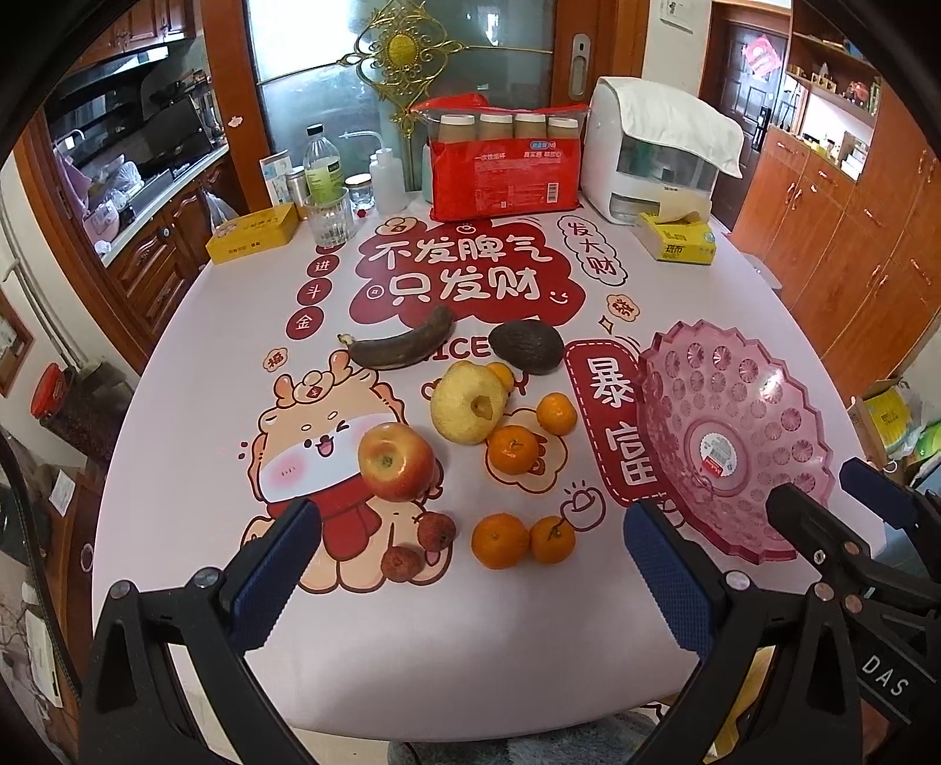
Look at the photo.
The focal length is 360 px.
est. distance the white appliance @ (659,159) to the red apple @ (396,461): 25.2 inches
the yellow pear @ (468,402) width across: 2.5 inches
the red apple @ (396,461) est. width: 2.4 inches
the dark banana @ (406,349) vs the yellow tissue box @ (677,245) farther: the yellow tissue box
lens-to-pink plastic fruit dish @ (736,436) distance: 13.3 inches
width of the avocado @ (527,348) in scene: 3.1 inches
